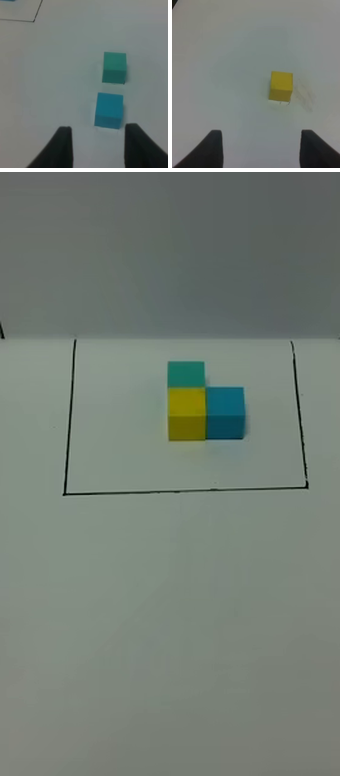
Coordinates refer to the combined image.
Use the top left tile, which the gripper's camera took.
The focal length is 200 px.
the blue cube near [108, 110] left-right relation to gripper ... right
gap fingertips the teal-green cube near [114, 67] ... 273 millimeters
